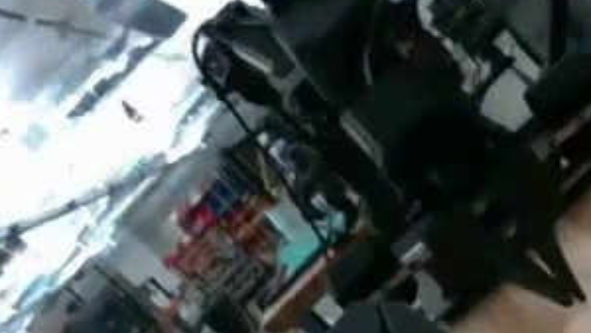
[INFO] farther from viewpoint pixel (452, 209) vs pixel (52, 152): pixel (52, 152)
[INFO] depth to pixel (207, 322): 4894 millimeters
[INFO] camera proximity pixel (331, 34) vs pixel (144, 170): pixel (331, 34)
[INFO] pixel (548, 199) vs pixel (424, 290) farther: pixel (424, 290)
